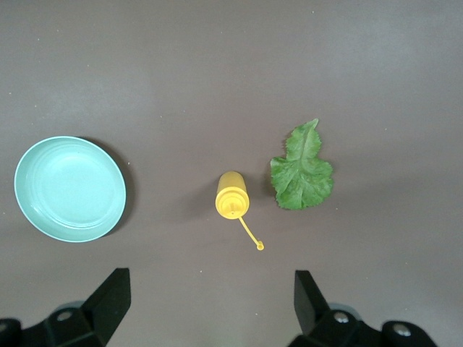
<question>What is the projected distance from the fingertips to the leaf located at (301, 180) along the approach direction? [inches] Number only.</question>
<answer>14.1</answer>
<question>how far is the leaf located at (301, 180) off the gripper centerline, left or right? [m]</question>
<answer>right 0.140</answer>
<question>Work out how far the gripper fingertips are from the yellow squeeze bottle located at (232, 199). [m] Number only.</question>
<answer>0.219</answer>
